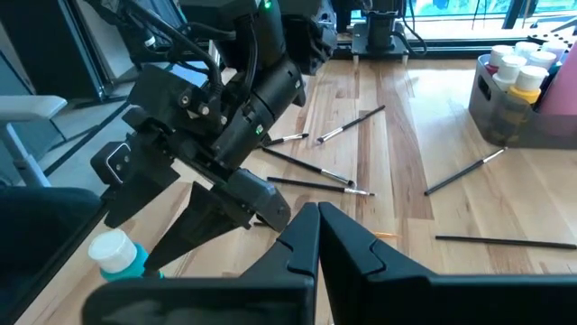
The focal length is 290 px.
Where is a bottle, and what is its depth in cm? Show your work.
Location: (119, 255)
Endpoints: (101, 274), (133, 242)
Apparent span = sqrt((133 - 101)^2 + (274 - 242)^2) = 45 px
Physical span ≈ 3.4 cm
Distance = focal length * physical span / apparent span = 290 * 3.4 / 45 = 21.9 cm
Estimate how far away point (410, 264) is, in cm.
6.3
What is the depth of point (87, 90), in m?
2.428
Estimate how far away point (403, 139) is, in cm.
43.9
